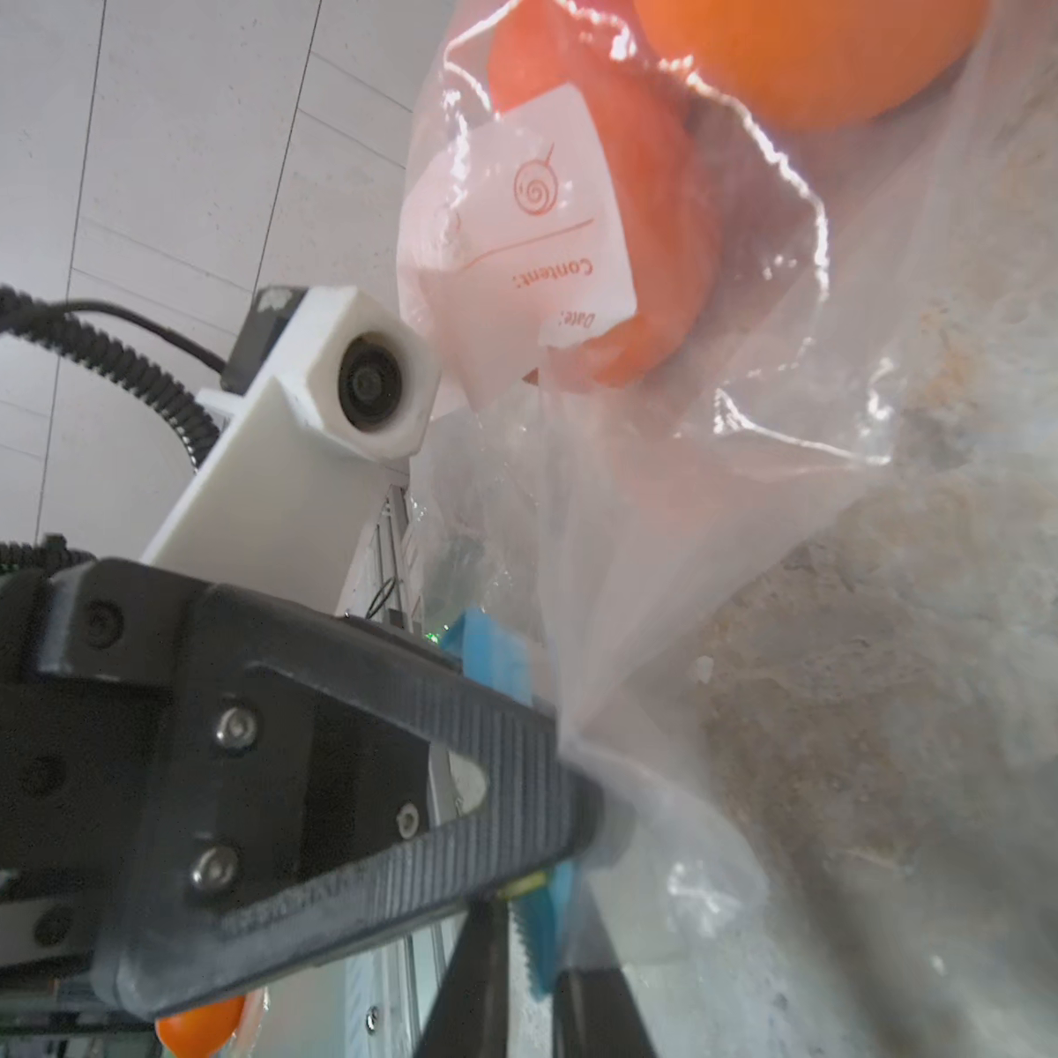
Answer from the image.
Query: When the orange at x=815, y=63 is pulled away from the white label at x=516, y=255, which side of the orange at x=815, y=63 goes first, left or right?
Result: Right
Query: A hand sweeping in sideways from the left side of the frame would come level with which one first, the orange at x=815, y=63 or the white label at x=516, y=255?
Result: The white label
